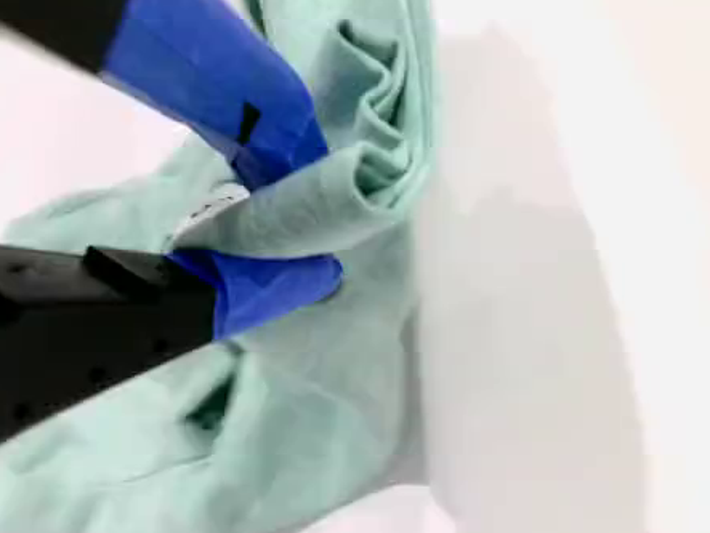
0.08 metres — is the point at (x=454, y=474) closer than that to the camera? no
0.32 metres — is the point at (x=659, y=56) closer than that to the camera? yes
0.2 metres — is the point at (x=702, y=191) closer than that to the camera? yes
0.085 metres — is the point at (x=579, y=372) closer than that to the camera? no
